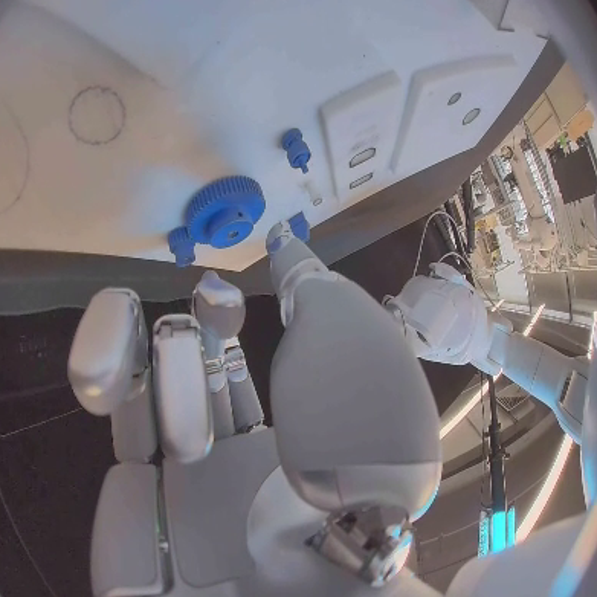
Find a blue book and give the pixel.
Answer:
I don't see any blue book in this image.
How far is the gear located at (225, 214) to the surface at (196, 135)? Tell me briefly.
Answer:
About 5.1 centimeters apart.
